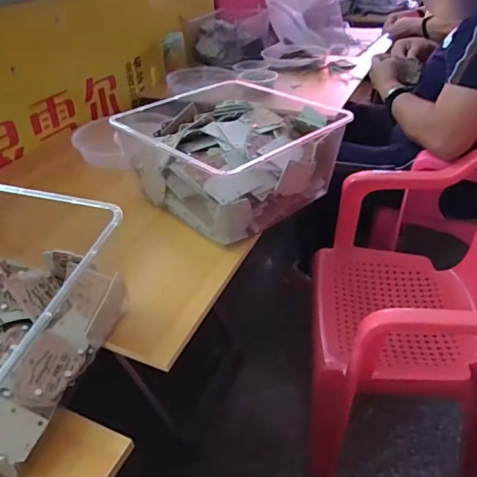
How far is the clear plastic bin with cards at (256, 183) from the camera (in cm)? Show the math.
Opposite edges: (111, 119), (352, 119)
True span ≈ 42.0 cm
Span in the image = 352 - 111 = 241 px
Focal length ≈ 450 px
Depth = focal length · true span / span in the image = 450 · 42.0 / 241 = 78.4 cm
